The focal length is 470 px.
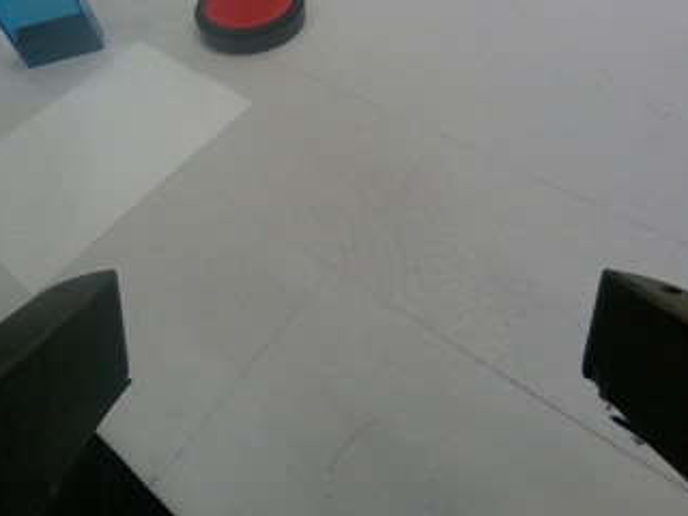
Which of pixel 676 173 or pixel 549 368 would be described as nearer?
pixel 549 368

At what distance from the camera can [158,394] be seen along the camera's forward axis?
17.6 cm

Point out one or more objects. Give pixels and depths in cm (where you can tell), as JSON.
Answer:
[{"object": "white sheet", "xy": [87, 151], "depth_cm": 24.3}, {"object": "red disc", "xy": [250, 20]}, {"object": "blue box", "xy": [44, 26], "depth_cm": 26.4}]

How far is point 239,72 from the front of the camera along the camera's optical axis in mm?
270

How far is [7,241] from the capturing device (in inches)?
8.49

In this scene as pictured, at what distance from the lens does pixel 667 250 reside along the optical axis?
0.656 feet

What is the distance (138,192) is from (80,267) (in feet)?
0.15

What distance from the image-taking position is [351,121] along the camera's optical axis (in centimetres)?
24.5

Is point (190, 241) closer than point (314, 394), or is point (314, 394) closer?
point (314, 394)

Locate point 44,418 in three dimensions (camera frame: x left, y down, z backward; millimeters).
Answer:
(43, 23, -64)

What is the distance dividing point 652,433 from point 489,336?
102mm

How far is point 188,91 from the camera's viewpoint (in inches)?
10.37

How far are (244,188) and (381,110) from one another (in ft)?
0.28

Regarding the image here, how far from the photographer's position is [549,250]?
202mm

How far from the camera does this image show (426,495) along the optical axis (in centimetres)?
15.7

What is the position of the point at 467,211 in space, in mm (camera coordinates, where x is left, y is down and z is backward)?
(-55, -21, -213)

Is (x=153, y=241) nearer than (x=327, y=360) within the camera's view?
No

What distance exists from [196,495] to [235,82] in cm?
21.3
